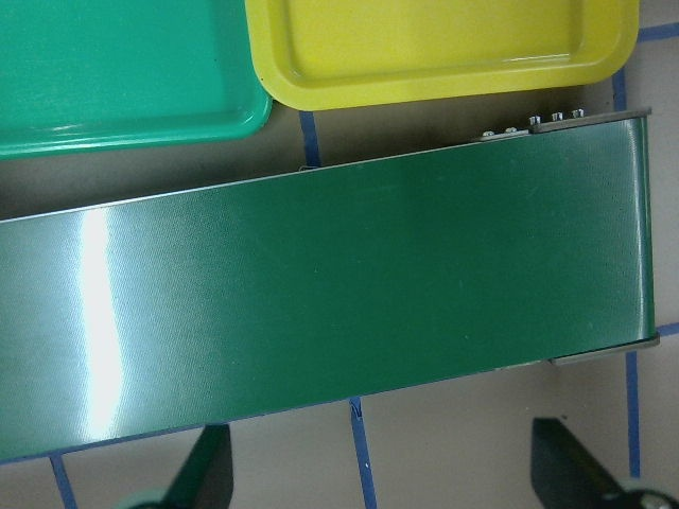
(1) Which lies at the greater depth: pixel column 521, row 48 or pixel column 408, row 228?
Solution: Pixel column 521, row 48.
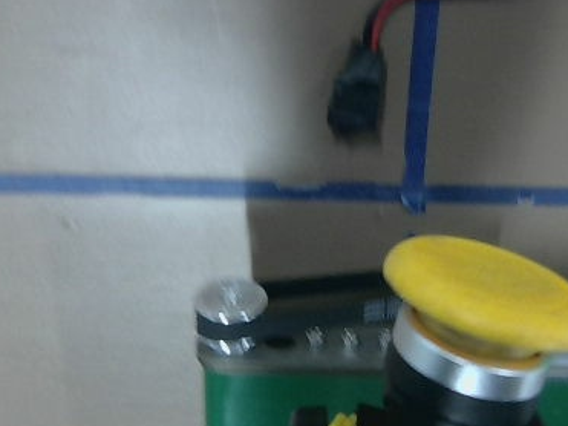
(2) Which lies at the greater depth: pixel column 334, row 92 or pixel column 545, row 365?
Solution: Pixel column 334, row 92.
